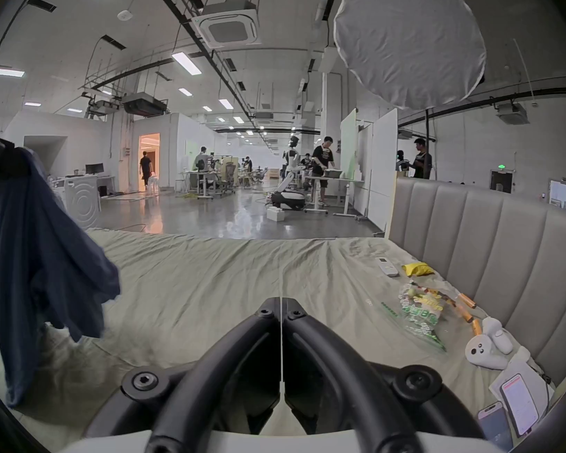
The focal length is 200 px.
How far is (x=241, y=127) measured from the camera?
23.053ft

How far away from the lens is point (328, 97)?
5.078 metres

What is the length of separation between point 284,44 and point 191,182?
5.489 meters

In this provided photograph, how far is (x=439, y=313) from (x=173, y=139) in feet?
25.813

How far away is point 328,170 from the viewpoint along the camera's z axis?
13.091 ft

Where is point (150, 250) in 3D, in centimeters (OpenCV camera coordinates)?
(-60.1, 11.4, 76.3)

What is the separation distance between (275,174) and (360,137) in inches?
142.21

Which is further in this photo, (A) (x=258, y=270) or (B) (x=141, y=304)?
(A) (x=258, y=270)

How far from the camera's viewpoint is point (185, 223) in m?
3.079

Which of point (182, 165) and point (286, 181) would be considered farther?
point (182, 165)

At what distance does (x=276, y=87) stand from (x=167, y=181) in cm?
549.6

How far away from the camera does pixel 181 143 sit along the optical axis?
6215 millimetres

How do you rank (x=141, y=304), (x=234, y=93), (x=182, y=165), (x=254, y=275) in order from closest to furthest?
1. (x=141, y=304)
2. (x=254, y=275)
3. (x=234, y=93)
4. (x=182, y=165)

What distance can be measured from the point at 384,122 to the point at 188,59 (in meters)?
4.231

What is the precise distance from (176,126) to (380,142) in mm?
6710

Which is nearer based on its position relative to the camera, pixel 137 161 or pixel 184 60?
pixel 184 60

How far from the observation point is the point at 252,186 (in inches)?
266.26

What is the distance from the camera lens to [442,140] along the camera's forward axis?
5.745 m

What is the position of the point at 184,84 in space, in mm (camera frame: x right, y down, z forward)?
(-3649, -5171, 5411)

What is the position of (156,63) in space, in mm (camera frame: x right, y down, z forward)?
(-3191, -4020, 3082)

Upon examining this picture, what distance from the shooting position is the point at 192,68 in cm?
339.7

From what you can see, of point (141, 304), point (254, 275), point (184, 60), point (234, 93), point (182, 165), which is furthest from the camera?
point (182, 165)

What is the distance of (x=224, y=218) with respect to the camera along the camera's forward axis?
11.197ft
